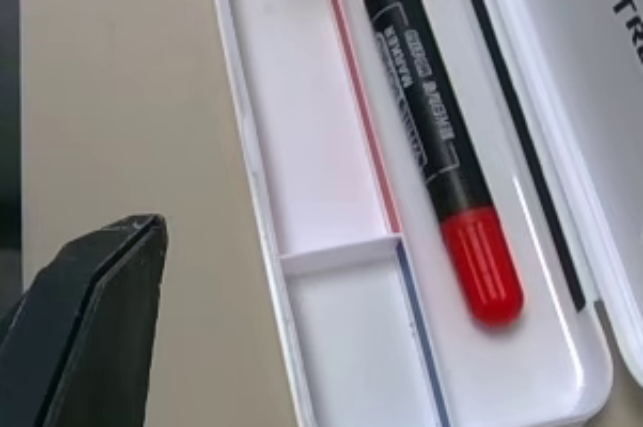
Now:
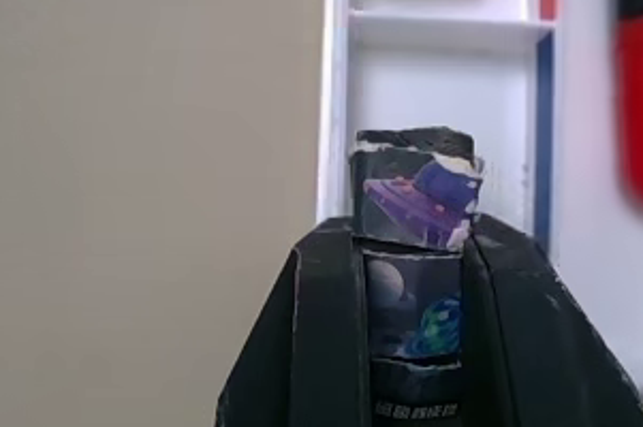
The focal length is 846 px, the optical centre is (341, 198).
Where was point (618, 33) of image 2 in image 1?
[440, 230]
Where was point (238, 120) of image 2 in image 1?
[228, 339]
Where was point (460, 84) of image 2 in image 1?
[357, 283]
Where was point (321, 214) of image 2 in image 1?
[293, 383]
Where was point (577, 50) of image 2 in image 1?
[420, 247]
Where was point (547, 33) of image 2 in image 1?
[399, 240]
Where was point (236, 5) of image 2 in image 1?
[210, 271]
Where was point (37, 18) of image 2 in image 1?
hidden
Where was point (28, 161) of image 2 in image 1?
hidden
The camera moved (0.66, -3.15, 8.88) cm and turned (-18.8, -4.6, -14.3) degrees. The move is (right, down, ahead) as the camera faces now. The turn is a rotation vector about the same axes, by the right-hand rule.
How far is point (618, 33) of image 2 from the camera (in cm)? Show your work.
Same point in image 1: (440, 230)
Lens distortion: small
Without the rotation = (440, 230) rotated by (18.8, 4.6, 14.3) degrees = (539, -19)
Disparity in x = 539 − 618 = -79 px
Pixels from centre = 539 − 341 = 198 px
Depth = (focal length × move right − pixels from centre × move ahead) / disparity = (846 × 0.66 − 198 × 8.88) / (-79) = (558.36 − 1758.24) / (-79) = -1199.88 / (-79) = 15.2 cm
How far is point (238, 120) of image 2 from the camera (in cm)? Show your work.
Same point in image 1: (228, 339)
Lens distortion: small
Without the rotation = (228, 339) rotated by (18.8, 4.6, 14.3) degrees = (300, 38)
Disparity in y = 38 − 120 = -82 px
Pixels from centre = 38 − 198 = -160 px
Depth = (focal length × move down − pixels from centre × move ahead) / disparity = (846 × (-3.15) − (-160) × 8.88) / (-82) = (-2664.9 − (-1420.8)) / (-82) = -1244.1 / (-82) = 15.2 cm
